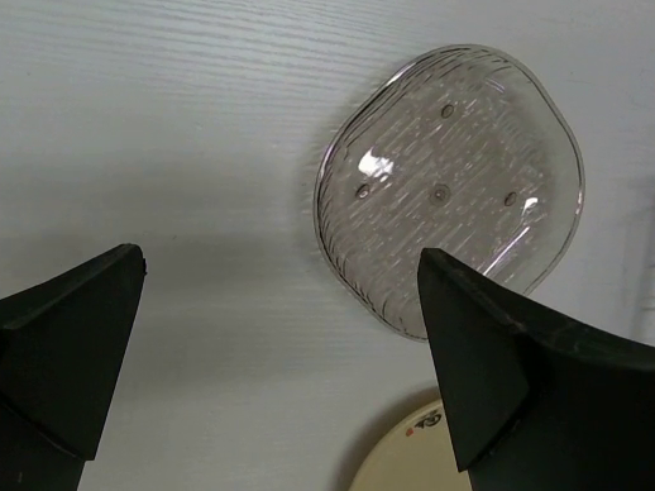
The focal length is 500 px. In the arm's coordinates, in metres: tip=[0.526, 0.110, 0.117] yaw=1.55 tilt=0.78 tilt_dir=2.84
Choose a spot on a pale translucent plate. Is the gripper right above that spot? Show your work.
Pale translucent plate: at (458, 160)
Where the gripper would land: (233, 207)
Error right in the image ≈ 0.124 m
Error up in the image ≈ 0.022 m
Image right, in the arm's axes = (cos(yaw), sin(yaw)) = (cos(1.55), sin(1.55)) = (0.021, 1.000)
Image up, in the arm's axes = (-sin(yaw), cos(yaw)) = (-1.000, 0.021)
Move = error right · image right + error up · image up = 0.124 · (0.021, 1.000) + 0.022 · (-1.000, 0.021) = (-0.019, 0.124) m
Goal = tip + move = (0.526, 0.110) + (-0.019, 0.124) = (0.507, 0.234) m
Length of the move = √((-0.019)² + 0.124²) = 0.125 m
Lined up (within 0.02 m)? 0.125 ≥ 0.02, so no
